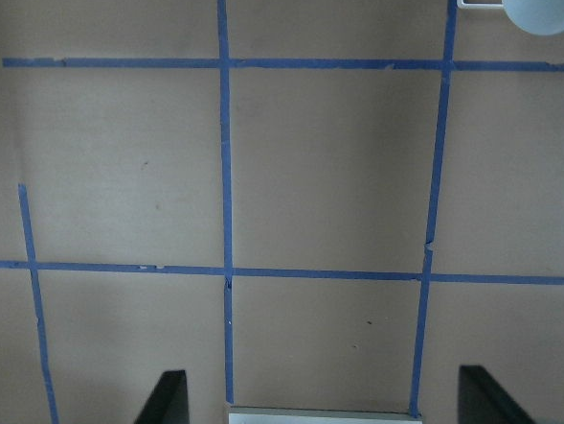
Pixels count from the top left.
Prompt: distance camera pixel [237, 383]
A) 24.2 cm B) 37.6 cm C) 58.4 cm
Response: C

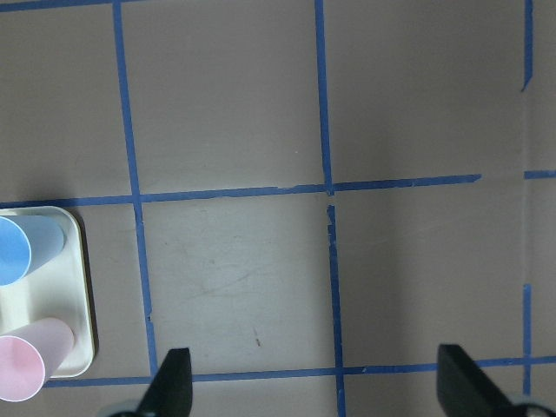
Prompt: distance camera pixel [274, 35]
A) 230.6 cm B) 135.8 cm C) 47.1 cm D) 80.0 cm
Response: C

